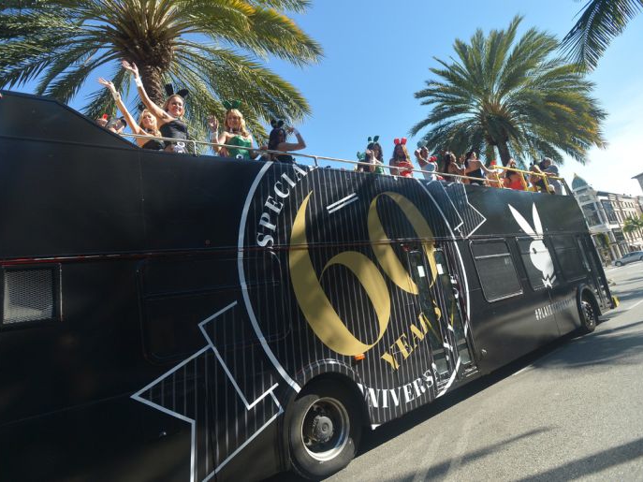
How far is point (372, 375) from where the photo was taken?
443 centimetres

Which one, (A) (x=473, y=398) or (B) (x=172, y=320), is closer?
(B) (x=172, y=320)

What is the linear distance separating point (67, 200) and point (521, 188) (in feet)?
30.7

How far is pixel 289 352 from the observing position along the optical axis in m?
3.82

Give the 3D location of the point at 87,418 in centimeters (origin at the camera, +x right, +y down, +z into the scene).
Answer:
(-166, 126, 272)

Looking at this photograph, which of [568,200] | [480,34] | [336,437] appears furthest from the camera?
[480,34]

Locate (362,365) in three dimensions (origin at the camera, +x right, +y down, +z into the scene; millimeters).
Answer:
(469, 1419, 4374)

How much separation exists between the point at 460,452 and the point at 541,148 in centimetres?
1588

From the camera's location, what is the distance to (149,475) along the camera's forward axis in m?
2.85

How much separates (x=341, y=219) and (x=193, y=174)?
74.0 inches

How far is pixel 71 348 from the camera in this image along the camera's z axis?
2752mm

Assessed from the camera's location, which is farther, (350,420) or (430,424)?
(430,424)

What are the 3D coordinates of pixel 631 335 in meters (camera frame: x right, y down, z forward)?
(6.36, 1.94, 7.87)

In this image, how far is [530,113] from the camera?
14475 millimetres

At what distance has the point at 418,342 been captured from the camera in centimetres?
512

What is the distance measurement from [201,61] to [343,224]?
6717 millimetres

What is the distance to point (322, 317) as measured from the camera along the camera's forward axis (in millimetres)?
4195

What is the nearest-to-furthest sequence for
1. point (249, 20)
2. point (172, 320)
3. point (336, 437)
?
point (172, 320)
point (336, 437)
point (249, 20)

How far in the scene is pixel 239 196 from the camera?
12.8 ft

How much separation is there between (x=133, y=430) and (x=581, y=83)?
18.1 m

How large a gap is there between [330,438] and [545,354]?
609 centimetres

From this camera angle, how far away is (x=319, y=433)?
3.95 metres

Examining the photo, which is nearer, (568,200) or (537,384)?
(537,384)
